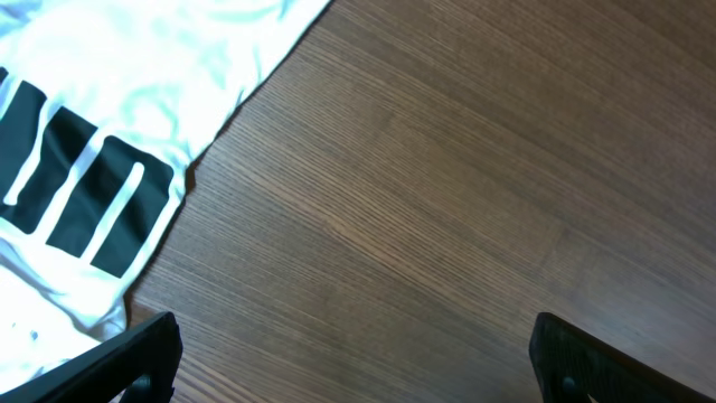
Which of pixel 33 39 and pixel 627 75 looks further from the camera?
pixel 627 75

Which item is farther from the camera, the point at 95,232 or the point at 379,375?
the point at 379,375

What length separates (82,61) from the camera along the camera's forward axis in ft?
0.736

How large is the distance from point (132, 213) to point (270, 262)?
0.093 m

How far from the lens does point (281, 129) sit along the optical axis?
257 millimetres

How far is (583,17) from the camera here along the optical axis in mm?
293

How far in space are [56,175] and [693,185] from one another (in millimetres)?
476

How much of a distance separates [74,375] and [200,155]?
0.205m

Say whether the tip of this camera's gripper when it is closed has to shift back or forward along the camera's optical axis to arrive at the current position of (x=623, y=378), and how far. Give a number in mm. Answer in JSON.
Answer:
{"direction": "back", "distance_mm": 32}

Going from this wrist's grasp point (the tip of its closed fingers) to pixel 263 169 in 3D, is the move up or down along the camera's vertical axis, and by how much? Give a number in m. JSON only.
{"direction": "up", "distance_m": 0.057}

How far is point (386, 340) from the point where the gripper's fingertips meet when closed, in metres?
0.183

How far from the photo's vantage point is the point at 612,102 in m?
0.295

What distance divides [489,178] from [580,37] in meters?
0.141

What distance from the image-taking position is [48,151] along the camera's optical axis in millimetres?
218

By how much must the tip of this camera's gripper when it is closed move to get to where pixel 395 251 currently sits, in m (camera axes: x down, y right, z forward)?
(0.002, 0.028, 0.171)

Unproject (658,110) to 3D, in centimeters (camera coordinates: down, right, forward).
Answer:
(-7.7, 25.1, 30.1)

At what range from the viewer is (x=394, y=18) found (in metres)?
0.271

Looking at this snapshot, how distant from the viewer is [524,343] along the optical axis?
0.279m

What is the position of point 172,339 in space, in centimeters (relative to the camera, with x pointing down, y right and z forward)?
(3.5, -4.7, 9.2)

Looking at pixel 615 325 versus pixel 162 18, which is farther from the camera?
pixel 615 325

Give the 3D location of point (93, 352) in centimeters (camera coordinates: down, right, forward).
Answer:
(2.9, -5.2, 7.1)

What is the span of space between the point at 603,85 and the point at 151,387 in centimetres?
35.4

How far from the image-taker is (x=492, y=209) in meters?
0.278

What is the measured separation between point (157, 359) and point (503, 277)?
0.251 metres

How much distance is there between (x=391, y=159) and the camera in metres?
0.267
